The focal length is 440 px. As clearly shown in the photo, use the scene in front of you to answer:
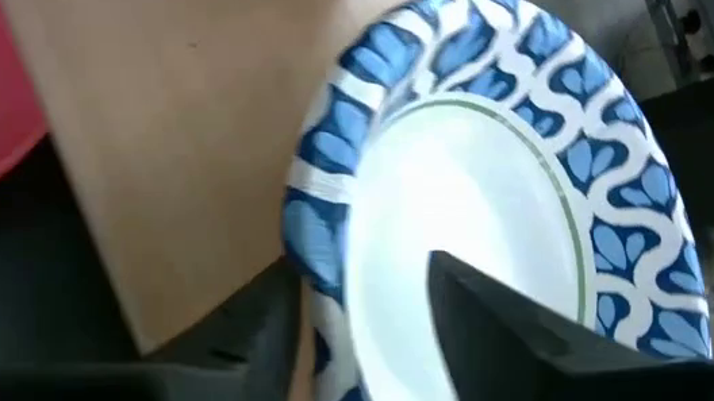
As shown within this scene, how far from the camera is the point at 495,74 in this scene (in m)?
0.158

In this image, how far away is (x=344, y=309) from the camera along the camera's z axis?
0.087 m

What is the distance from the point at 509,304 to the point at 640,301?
0.140 meters

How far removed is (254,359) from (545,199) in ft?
0.530

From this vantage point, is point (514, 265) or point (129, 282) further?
point (514, 265)

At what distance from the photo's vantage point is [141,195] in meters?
0.112

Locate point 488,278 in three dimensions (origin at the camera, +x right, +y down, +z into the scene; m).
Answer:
(0.027, 0.016, 0.092)

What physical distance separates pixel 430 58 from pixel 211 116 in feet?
0.216

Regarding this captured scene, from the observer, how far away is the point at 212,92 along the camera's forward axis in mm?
128

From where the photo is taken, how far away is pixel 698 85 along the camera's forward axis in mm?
1856

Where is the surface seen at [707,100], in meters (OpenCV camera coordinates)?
(1.350, -0.386, 1.772)

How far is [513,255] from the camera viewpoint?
181 mm

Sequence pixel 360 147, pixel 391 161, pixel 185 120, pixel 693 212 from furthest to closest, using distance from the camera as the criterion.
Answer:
1. pixel 693 212
2. pixel 391 161
3. pixel 185 120
4. pixel 360 147

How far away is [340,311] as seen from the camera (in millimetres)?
86

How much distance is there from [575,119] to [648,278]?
0.072 meters

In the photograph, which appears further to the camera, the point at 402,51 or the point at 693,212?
the point at 693,212

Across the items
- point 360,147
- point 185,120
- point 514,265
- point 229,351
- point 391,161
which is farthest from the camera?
point 514,265

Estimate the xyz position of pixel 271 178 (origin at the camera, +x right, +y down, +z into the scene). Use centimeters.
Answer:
(-2.6, -0.7, 13.3)

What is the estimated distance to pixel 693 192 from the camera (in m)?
1.986

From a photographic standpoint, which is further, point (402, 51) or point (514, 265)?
point (514, 265)

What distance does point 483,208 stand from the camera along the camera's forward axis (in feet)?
0.575

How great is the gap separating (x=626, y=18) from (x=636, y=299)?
9.809 ft

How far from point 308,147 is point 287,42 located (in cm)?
7.0
